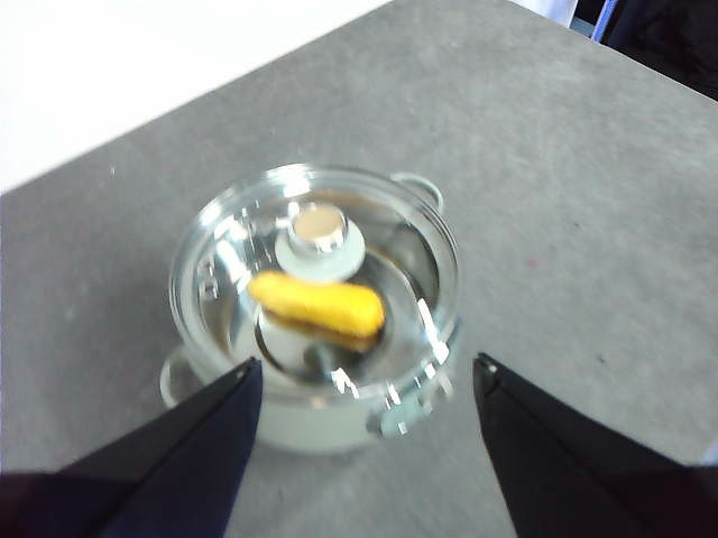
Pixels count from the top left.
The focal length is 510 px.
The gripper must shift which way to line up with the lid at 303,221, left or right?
left
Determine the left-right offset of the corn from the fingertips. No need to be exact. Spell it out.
left by two centimetres
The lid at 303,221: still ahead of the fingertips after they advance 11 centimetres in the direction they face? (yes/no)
yes
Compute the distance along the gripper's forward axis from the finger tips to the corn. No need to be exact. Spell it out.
thirty-two centimetres
